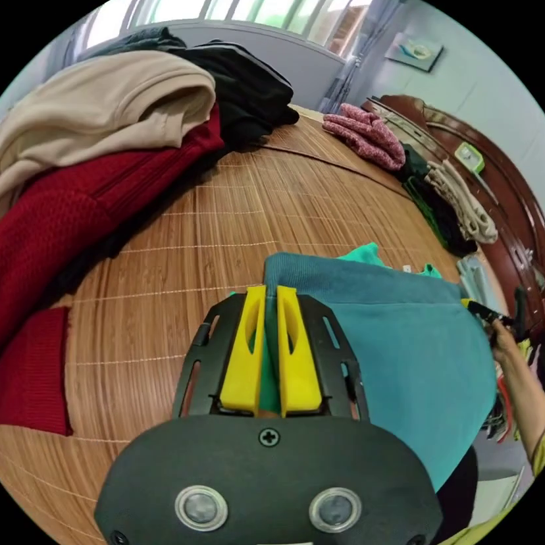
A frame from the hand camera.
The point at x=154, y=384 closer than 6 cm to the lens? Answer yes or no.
no
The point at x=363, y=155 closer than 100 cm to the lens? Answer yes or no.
yes
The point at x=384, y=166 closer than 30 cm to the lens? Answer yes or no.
no
